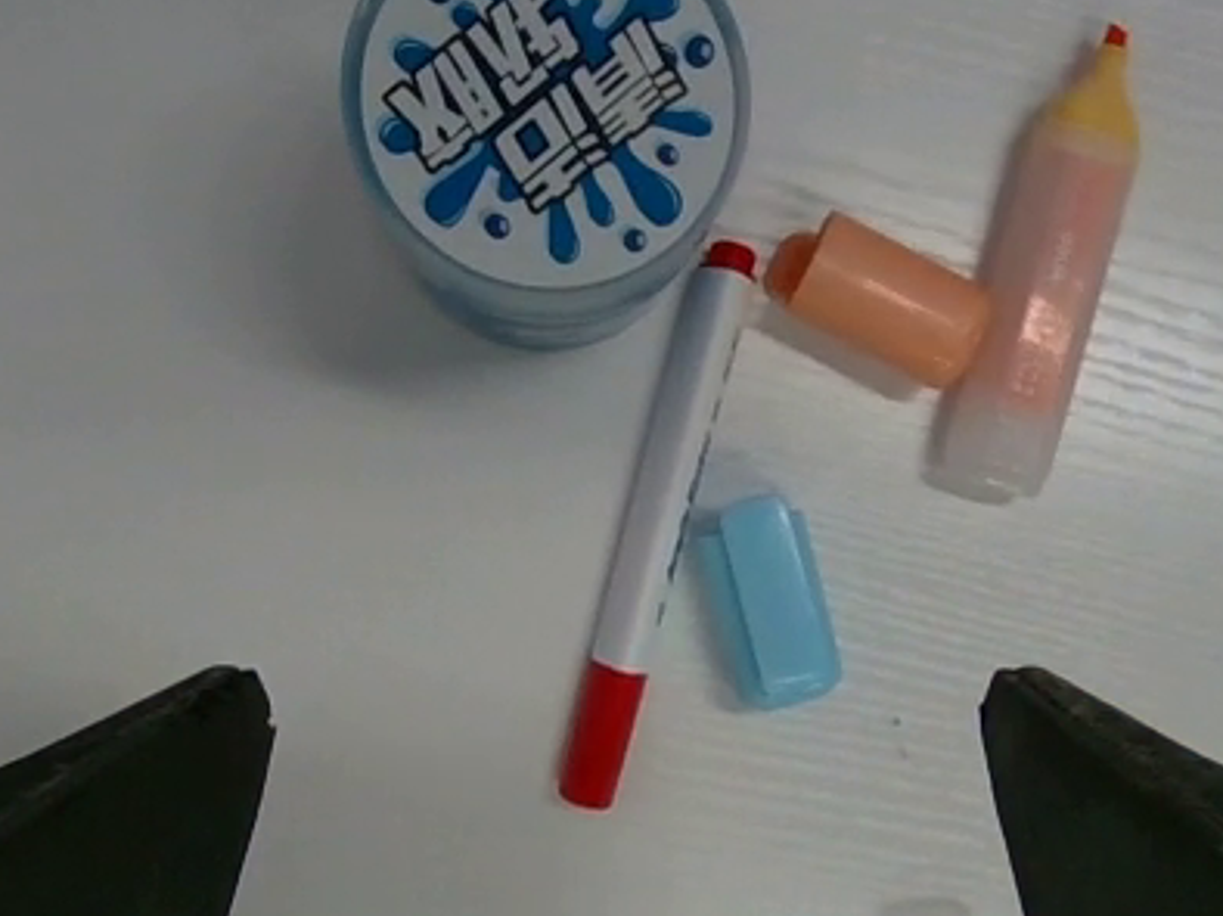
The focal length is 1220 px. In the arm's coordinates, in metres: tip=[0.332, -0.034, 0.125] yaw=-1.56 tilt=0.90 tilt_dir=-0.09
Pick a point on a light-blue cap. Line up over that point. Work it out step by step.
Light-blue cap: at (765, 597)
Going straight down, the gripper lands at: (578, 638)
Error right in the picture: about 0.038 m
Error up in the picture: about 0.008 m
Picture right, in the arm's axes = (cos(yaw), sin(yaw)) = (cos(-1.56), sin(-1.56)) = (0.011, -1.000)
Picture up, in the arm's axes = (-sin(yaw), cos(yaw)) = (1.000, 0.011)
Move = error right * picture right + error up * picture up = 0.038 * (0.011, -1.000) + 0.008 * (1.000, 0.011) = (0.008, -0.038) m
Target = tip + move = (0.332, -0.034) + (0.008, -0.038) = (0.340, -0.072) m
Length of the move = sqrt(0.008^2 + (-0.038)^2) = 0.039 m
Lined up before the move (within 0.02 m)? 0.039 >= 0.02, so no
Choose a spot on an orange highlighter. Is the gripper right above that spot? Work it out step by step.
Orange highlighter: at (1035, 262)
Going straight down, the gripper lands at: (578, 638)
Error right in the picture: about 0.095 m
Error up in the picture: about 0.077 m
Picture right, in the arm's axes = (cos(yaw), sin(yaw)) = (cos(-1.56), sin(-1.56)) = (0.011, -1.000)
Picture up, in the arm's axes = (-sin(yaw), cos(yaw)) = (1.000, 0.011)
Move = error right * picture right + error up * picture up = 0.095 * (0.011, -1.000) + 0.077 * (1.000, 0.011) = (0.078, -0.094) m
Target = tip + move = (0.332, -0.034) + (0.078, -0.094) = (0.410, -0.128) m
Length of the move = sqrt(0.078^2 + (-0.094)^2) = 0.122 m
Lined up (within 0.02 m)? 0.122 >= 0.02, so no
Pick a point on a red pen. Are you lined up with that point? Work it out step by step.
Red pen: at (656, 526)
Going straight down, the gripper lands at: (578, 638)
Error right in the picture: about 0.016 m
Error up in the picture: about 0.023 m
Picture right, in the arm's axes = (cos(yaw), sin(yaw)) = (cos(-1.56), sin(-1.56)) = (0.011, -1.000)
Picture up, in the arm's axes = (-sin(yaw), cos(yaw)) = (1.000, 0.011)
Move = error right * picture right + error up * picture up = 0.016 * (0.011, -1.000) + 0.023 * (1.000, 0.011) = (0.023, -0.016) m
Target = tip + move = (0.332, -0.034) + (0.023, -0.016) = (0.355, -0.050) m
Length of the move = sqrt(0.023^2 + (-0.016)^2) = 0.028 m
Lined up (within 0.02 m)? 0.028 >= 0.02, so no
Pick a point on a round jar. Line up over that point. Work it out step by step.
Round jar: at (547, 107)
Going straight down, the gripper lands at: (578, 638)
Error right in the picture: about -0.007 m
Error up in the picture: about 0.084 m
Picture right, in the arm's axes = (cos(yaw), sin(yaw)) = (cos(-1.56), sin(-1.56)) = (0.011, -1.000)
Picture up, in the arm's axes = (-sin(yaw), cos(yaw)) = (1.000, 0.011)
Move = error right * picture right + error up * picture up = -0.007 * (0.011, -1.000) + 0.084 * (1.000, 0.011) = (0.084, 0.008) m
Target = tip + move = (0.332, -0.034) + (0.084, 0.008) = (0.416, -0.026) m
Length of the move = sqrt(0.084^2 + 0.008^2) = 0.084 m
Lined up before the move (within 0.02 m)? 0.084 >= 0.02, so no
